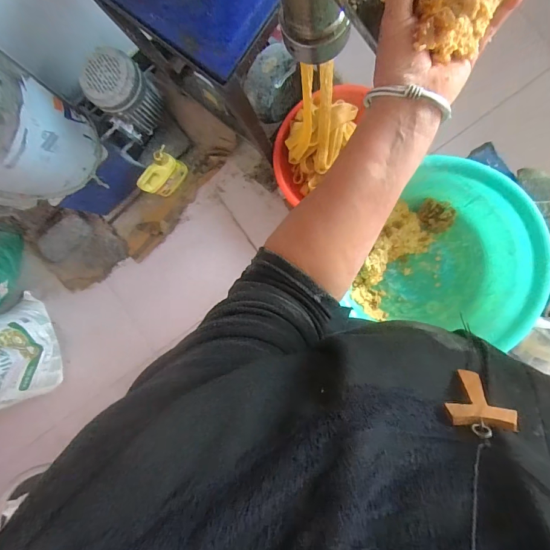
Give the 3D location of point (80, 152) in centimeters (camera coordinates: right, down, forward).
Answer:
(-54.8, -34.5, 100.4)

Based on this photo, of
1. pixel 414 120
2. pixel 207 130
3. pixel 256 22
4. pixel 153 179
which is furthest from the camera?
pixel 207 130

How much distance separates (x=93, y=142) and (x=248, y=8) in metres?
0.625

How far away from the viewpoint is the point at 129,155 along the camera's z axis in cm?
127.0

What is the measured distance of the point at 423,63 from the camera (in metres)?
0.281

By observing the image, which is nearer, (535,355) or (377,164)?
(377,164)

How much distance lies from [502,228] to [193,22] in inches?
29.50

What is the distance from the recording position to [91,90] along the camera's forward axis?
100.3cm

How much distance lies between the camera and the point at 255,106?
1.080 metres

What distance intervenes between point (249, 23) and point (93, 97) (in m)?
0.582

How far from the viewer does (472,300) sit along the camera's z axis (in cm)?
82.1

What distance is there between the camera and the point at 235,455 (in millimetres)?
144

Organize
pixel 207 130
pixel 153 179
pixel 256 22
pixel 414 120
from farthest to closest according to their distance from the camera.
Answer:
pixel 207 130
pixel 153 179
pixel 256 22
pixel 414 120

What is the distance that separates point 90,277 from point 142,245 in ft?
0.888

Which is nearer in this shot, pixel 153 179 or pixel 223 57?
pixel 223 57

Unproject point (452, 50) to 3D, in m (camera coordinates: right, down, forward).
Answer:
(0.140, -0.177, 0.281)

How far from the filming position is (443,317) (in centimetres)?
84.6

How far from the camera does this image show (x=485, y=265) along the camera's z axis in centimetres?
80.9

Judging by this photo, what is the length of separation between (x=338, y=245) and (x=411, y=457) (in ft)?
0.616

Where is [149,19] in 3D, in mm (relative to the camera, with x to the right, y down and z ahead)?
(-248, -505, 705)

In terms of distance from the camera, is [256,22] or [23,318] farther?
[23,318]

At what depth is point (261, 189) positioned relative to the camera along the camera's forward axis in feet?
4.392

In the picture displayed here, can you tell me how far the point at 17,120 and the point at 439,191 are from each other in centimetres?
92.9
